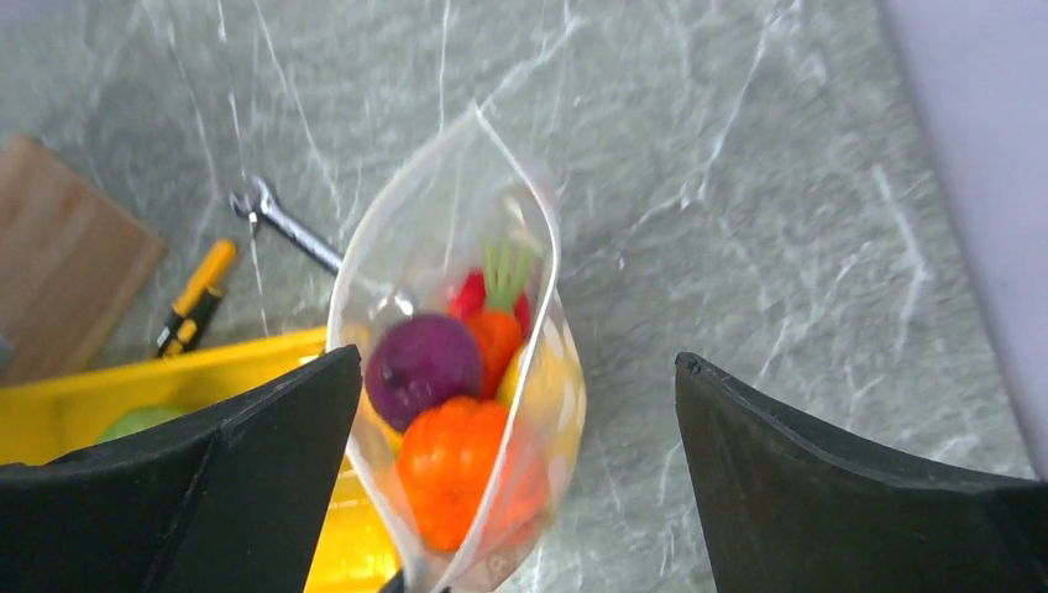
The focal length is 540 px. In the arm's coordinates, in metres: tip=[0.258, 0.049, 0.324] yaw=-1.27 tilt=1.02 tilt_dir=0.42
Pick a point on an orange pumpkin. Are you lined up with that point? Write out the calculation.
Orange pumpkin: at (452, 437)
Spot straight below the gripper: (595, 366)
Gap right in the picture: about -0.056 m
Gap up in the picture: about -0.036 m
Picture right, in the arm's axes = (cos(yaw), sin(yaw)) = (cos(-1.27), sin(-1.27)) = (0.296, -0.955)
Picture up, in the arm's axes = (-sin(yaw), cos(yaw)) = (0.955, 0.296)
Move = gap right * picture right + gap up * picture up = -0.056 * (0.296, -0.955) + (-0.036) * (0.955, 0.296) = (-0.051, 0.043) m
Target = tip + move = (0.258, 0.049) + (-0.051, 0.043) = (0.207, 0.092) m
Length of the move = sqrt((-0.051)^2 + 0.043^2) = 0.067 m
Lined up (within 0.02 m)? 0.067 >= 0.02, so no
